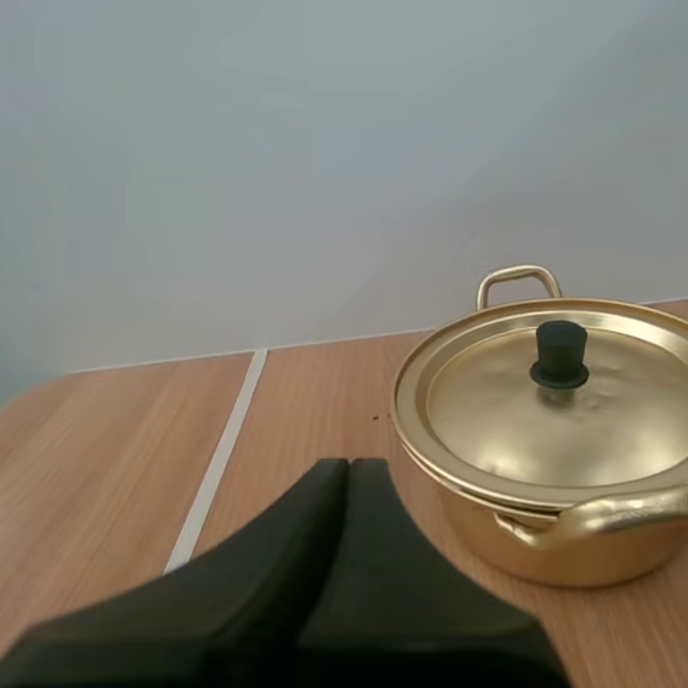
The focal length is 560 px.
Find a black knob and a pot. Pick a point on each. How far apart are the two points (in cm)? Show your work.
Black knob: at (559, 369), depth ~ 26.1 cm
Pot: at (578, 426), depth ~ 24.1 cm
Difference across the image ~ 2.4 cm
Depth difference = 26.1 - 24.1 = 2.0 cm
Total distance = sqrt(difference across the image**2 + depth difference**2) = sqrt(2.4**2 + 2.0**2) = 3.1 cm
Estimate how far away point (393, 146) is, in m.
0.411
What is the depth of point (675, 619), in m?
0.236
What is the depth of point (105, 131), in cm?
40.1
